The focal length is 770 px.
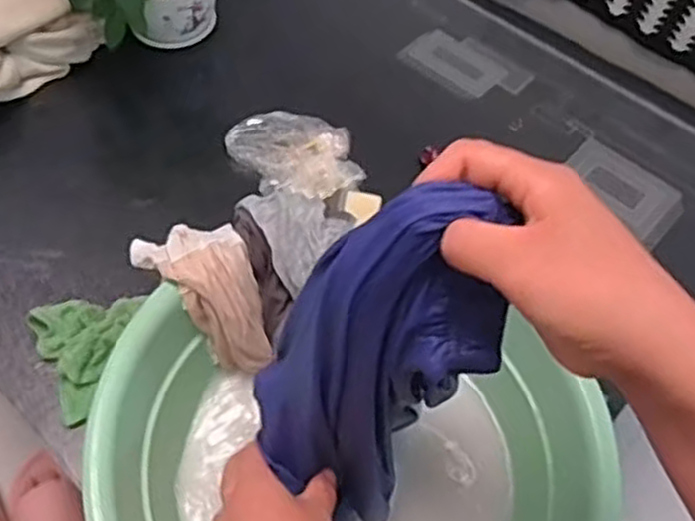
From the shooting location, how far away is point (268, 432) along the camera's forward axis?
1.695 ft

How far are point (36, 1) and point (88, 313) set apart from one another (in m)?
0.361

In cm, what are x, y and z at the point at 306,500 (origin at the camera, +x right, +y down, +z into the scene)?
(-2.6, 14.3, 47.4)

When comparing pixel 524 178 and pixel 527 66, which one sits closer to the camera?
pixel 524 178

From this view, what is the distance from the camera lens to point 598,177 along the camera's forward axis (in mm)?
818

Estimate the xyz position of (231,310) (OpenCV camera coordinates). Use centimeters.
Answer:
(-8.9, 3.7, 58.3)

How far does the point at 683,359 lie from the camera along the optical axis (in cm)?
28.8

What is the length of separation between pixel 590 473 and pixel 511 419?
94mm

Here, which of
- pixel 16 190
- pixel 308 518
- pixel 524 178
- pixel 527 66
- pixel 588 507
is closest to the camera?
pixel 524 178

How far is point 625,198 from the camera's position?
0.809 meters

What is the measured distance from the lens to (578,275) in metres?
0.295

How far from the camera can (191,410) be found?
0.620 m

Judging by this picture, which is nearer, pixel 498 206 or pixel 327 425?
pixel 498 206

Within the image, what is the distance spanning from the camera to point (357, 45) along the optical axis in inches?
41.56

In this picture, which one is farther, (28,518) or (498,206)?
(28,518)

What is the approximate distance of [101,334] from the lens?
65.7cm

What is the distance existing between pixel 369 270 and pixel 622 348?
0.111 m

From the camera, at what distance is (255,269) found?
0.603m

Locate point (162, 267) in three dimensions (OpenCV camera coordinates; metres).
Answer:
(-0.139, 0.005, 0.573)

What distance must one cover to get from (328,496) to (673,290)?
0.274 meters

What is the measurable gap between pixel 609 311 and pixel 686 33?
1156 mm

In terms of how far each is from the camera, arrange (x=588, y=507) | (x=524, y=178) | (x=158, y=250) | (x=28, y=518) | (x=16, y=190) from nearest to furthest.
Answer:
(x=524, y=178) < (x=588, y=507) < (x=158, y=250) < (x=16, y=190) < (x=28, y=518)

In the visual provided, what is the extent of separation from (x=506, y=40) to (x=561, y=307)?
68.3 centimetres
